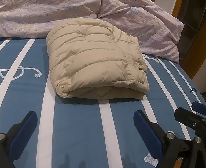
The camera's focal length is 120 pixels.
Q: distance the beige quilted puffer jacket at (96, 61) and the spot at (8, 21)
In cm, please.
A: 46.8
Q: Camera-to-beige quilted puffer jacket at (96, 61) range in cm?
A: 24.7
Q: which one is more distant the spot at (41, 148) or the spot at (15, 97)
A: spot at (15, 97)
